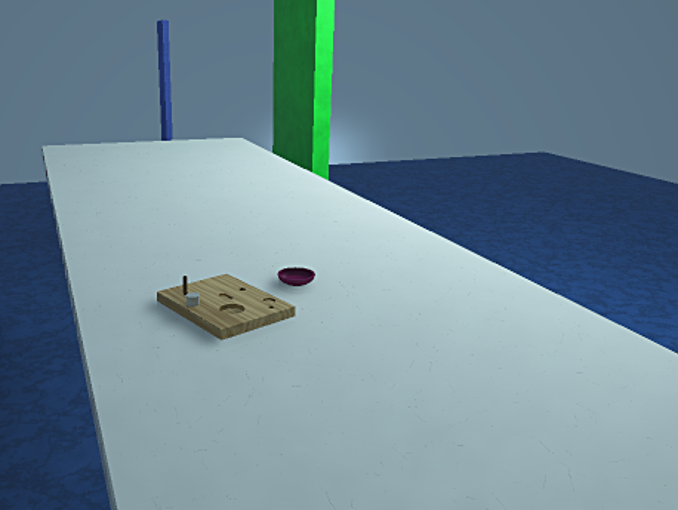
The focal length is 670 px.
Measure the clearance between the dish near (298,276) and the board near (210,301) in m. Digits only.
0.05
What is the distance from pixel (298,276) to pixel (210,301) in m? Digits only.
0.17
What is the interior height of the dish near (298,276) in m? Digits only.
0.01
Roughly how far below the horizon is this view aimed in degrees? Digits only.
18
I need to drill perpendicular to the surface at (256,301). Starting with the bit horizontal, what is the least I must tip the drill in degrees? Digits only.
89
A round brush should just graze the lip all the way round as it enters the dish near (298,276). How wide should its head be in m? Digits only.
0.05
